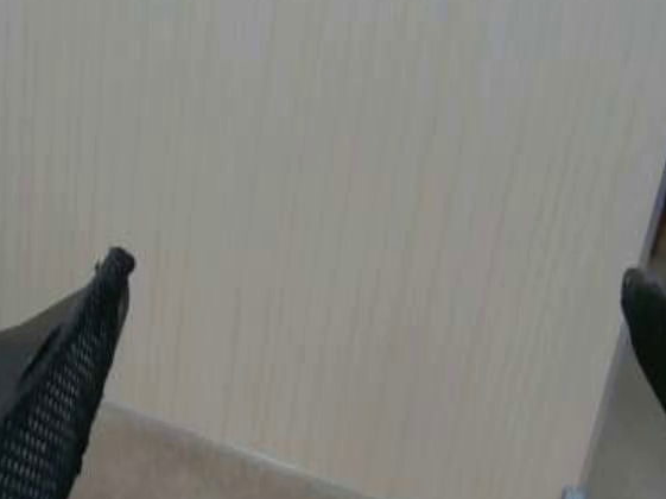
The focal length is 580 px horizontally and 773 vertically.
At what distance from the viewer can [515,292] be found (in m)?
0.855

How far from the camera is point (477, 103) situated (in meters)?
0.822

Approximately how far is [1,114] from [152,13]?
283 mm

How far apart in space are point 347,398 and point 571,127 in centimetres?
44.6

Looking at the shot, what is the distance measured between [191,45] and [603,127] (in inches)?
23.17

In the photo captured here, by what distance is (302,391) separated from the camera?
36.58 inches

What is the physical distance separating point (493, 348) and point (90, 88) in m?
0.679

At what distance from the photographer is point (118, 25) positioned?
0.877 m

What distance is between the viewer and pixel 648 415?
151.5 centimetres

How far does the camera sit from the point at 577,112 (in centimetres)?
80.3

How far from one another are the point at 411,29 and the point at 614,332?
1.449ft

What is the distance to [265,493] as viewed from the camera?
0.896 metres

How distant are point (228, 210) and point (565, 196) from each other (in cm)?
49.4

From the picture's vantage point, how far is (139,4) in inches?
34.17

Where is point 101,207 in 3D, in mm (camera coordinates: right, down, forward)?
(-366, -49, 929)

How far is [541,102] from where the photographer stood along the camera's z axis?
0.809 meters

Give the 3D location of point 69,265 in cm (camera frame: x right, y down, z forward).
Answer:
(-43.1, 2.1, 95.3)

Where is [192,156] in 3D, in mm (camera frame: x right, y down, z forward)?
(-212, -104, 893)
